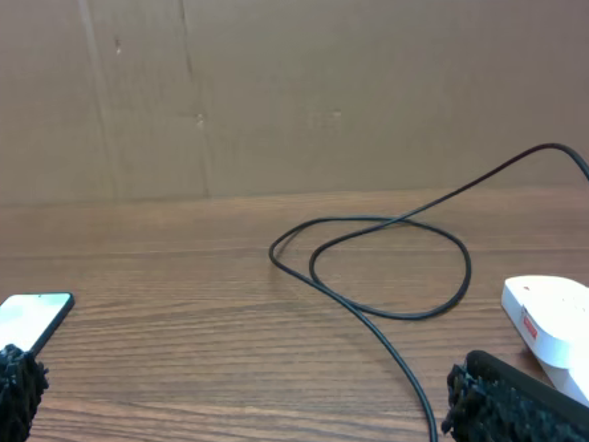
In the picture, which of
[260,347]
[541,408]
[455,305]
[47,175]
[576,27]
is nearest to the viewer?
[541,408]

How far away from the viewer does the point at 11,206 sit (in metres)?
0.667

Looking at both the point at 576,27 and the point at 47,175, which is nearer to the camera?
the point at 576,27

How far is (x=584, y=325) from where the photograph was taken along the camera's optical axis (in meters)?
0.287

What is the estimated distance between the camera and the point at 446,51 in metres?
0.550

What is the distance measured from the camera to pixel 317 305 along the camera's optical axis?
40.4 centimetres

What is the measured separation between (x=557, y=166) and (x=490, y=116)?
11.9 cm

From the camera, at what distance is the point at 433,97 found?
57.4 centimetres

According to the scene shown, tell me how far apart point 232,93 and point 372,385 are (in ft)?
1.367

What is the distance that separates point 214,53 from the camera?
0.559m

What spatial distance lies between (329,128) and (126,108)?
0.952 feet

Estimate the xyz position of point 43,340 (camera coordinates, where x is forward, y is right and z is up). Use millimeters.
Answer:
(368, -227, -108)

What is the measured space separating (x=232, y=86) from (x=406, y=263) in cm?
32.3

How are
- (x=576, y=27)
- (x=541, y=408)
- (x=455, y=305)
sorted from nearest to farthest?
(x=541, y=408) < (x=455, y=305) < (x=576, y=27)

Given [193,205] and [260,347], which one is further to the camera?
[193,205]

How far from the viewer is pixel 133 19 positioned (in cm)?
54.3

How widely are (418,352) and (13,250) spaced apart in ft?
1.651

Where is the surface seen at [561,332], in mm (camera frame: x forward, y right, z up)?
(289, 168, -70)

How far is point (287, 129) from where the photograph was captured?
1.966ft

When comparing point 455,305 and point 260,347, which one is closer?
point 260,347

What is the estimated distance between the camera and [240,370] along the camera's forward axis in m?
0.337

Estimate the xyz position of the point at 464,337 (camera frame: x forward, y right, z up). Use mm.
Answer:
(361, 136, -94)

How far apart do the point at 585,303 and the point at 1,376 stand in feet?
1.099
